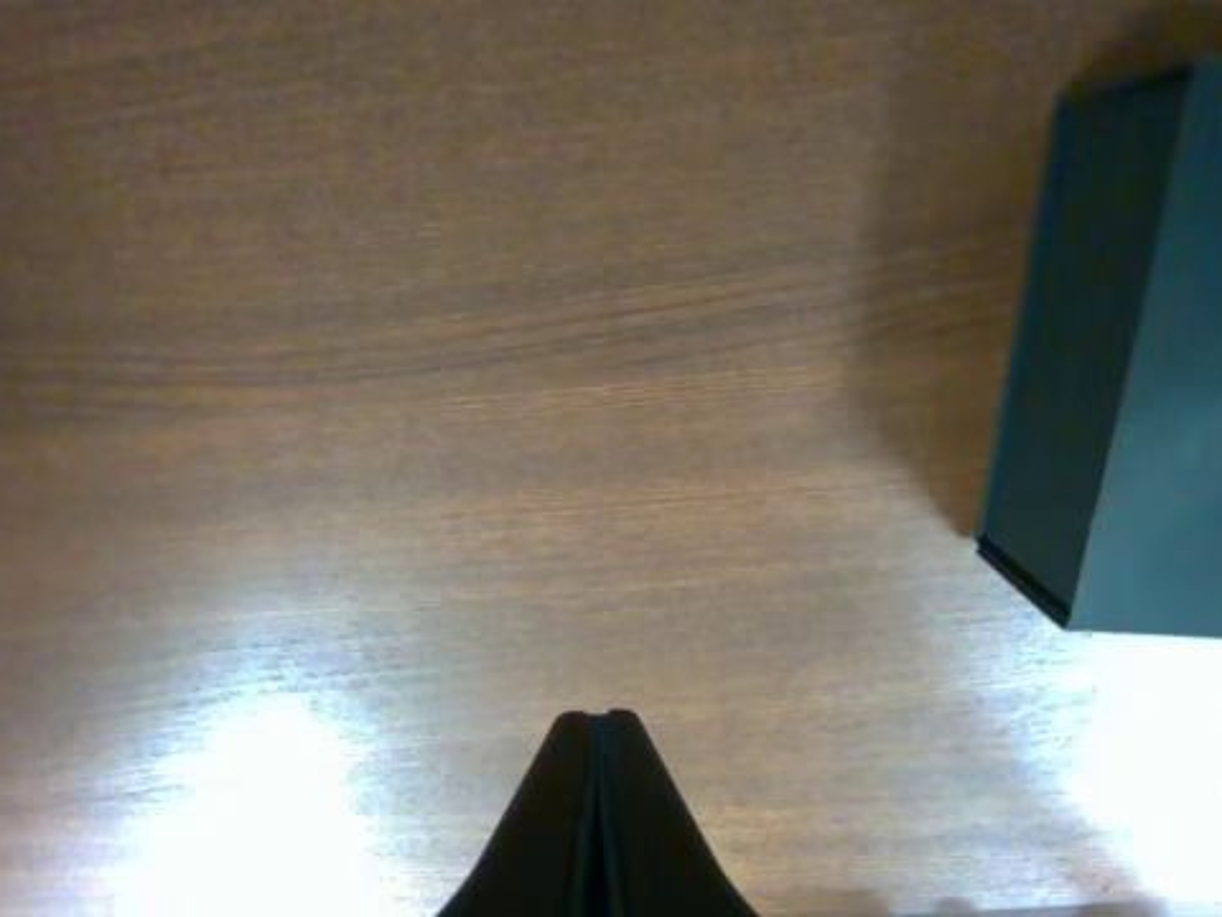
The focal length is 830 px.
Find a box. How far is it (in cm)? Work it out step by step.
Location: (1200, 510)
Edges: (1197, 64), (1197, 632)
Size in pixels = 632 - 64 = 568 px
Physical size: about 18.1 cm
Depth = focal length * physical size / size in pixels = 830 * 18.1 / 568 = 26.4 cm
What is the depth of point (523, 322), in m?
0.348
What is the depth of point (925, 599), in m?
0.372
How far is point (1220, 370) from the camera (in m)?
0.256
